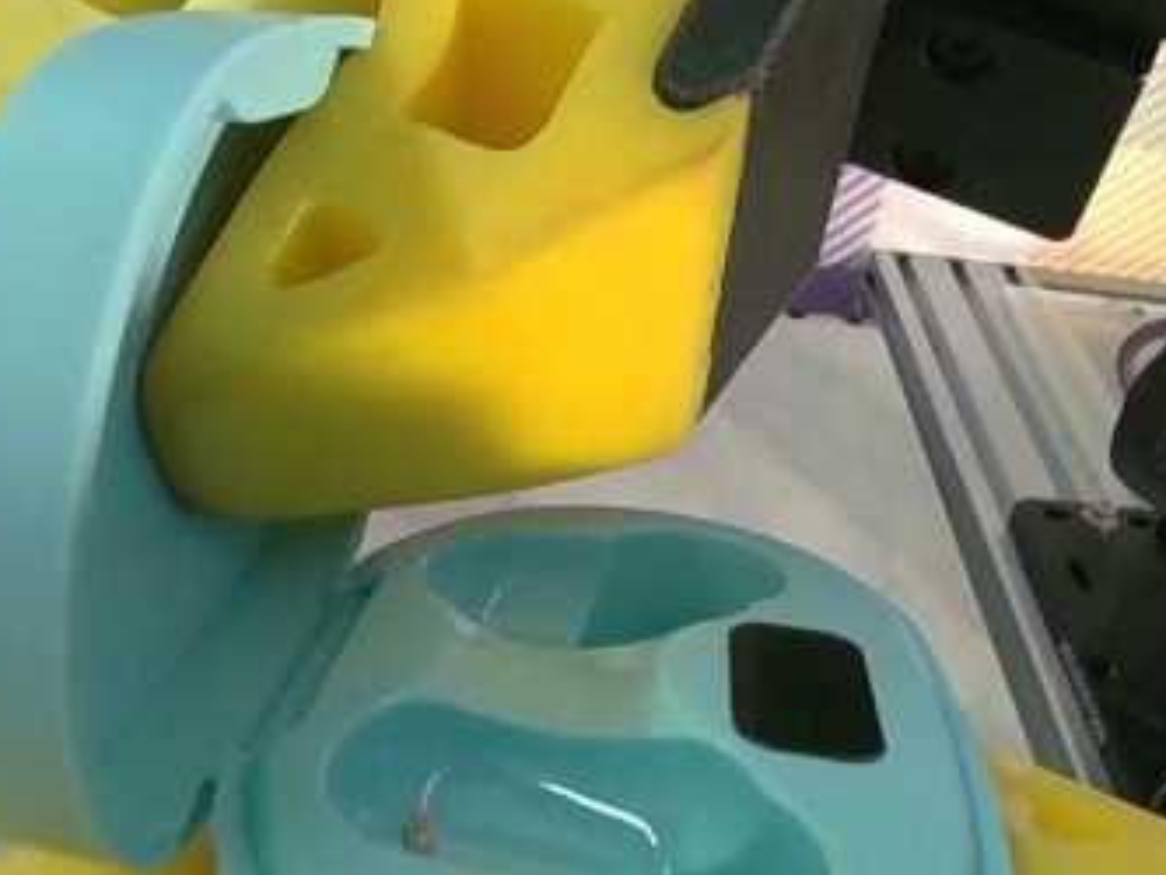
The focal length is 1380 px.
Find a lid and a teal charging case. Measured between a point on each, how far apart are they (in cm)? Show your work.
Lid: pixel (89, 635), depth ~ 5.4 cm
Teal charging case: pixel (597, 810), depth ~ 7.0 cm
Difference in the image plane ~ 2.4 cm
Depth difference = 7.0 - 5.4 = 1.6 cm
Total distance = sqrt(difference in the image plane**2 + depth difference**2) = sqrt(2.4**2 + 1.6**2) = 2.9 cm
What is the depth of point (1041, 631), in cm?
49.0
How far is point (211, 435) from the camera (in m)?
0.064
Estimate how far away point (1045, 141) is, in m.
0.133
